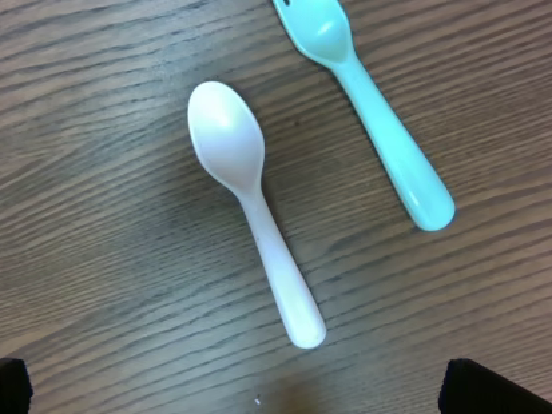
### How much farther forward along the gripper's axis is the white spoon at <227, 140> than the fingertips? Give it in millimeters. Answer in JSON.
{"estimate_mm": 129}

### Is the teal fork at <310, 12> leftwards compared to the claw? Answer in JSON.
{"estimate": false}

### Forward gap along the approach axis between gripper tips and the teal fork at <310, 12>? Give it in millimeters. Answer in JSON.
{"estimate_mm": 140}

